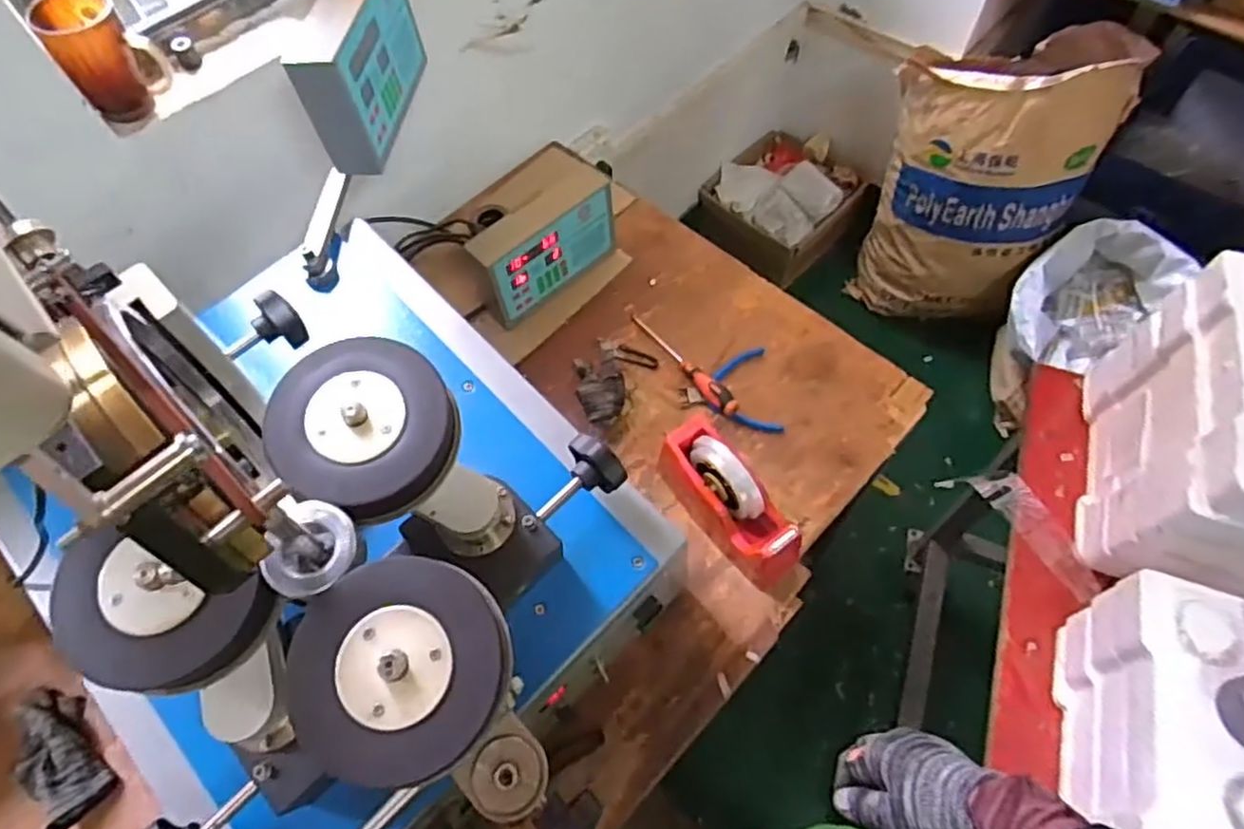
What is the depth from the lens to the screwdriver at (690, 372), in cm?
100.2
